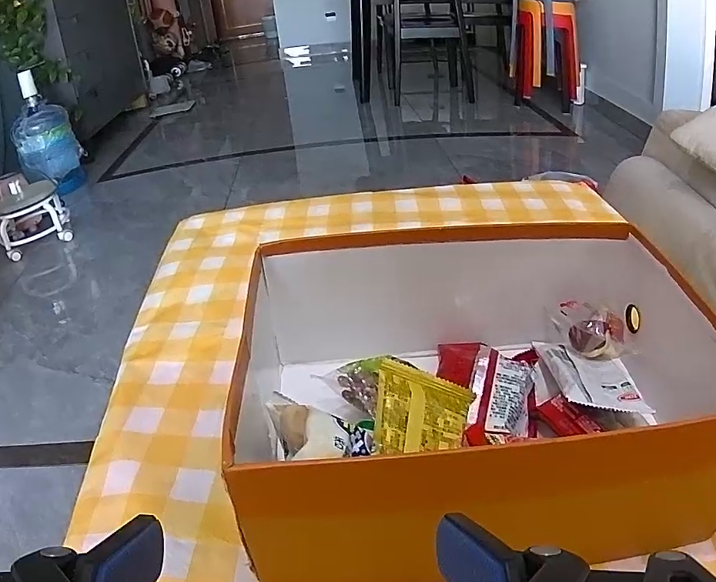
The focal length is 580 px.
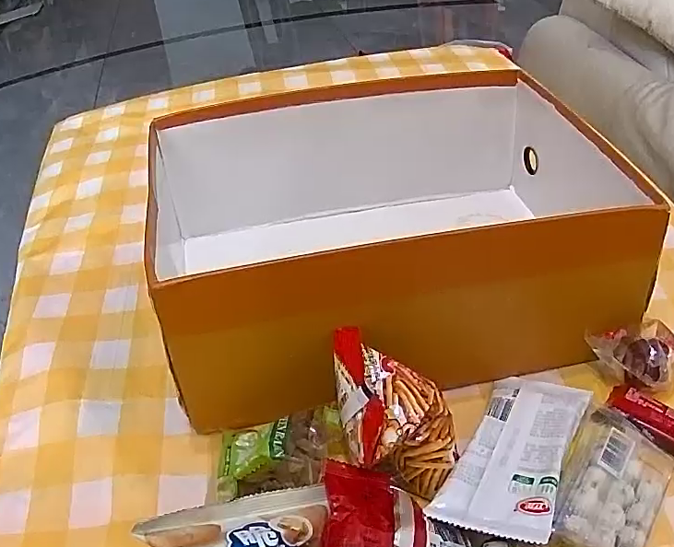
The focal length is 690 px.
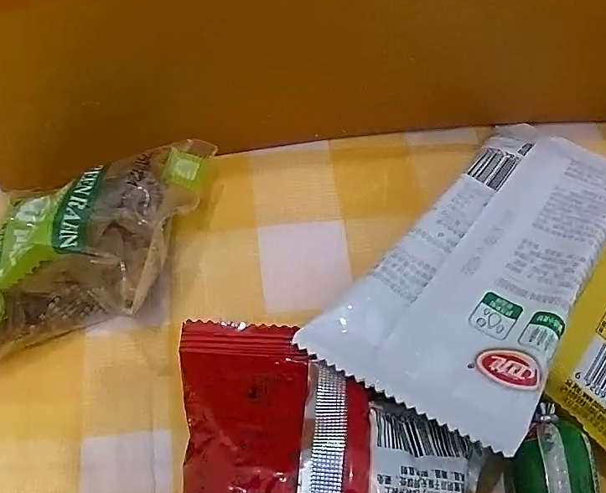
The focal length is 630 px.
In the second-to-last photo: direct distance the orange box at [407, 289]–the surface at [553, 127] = 0.23 m
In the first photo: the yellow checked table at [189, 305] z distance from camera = 0.57 m
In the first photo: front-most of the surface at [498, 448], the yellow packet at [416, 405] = the surface at [498, 448]
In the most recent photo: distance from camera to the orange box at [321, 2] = 0.18 m
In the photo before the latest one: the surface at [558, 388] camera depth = 0.41 m
